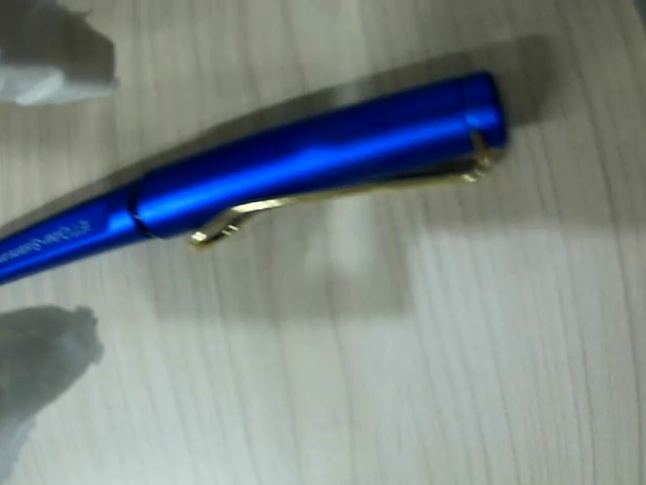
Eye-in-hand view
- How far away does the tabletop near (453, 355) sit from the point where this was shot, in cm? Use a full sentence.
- In this image, the depth of the tabletop near (453, 355) is roughly 9.7 centimeters.
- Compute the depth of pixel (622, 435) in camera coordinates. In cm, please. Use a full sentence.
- The range from the camera to pixel (622, 435) is 8.6 centimeters.
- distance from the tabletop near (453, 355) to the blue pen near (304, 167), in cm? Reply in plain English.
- Straight-line distance, the tabletop near (453, 355) to the blue pen near (304, 167): 3.9 centimeters.
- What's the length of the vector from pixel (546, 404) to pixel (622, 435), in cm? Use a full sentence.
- A string stretched from pixel (546, 404) to pixel (622, 435) would measure 1.5 centimeters.
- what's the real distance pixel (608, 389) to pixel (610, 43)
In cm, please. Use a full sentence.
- The real-world distance between pixel (608, 389) and pixel (610, 43) is approximately 5.7 centimeters.
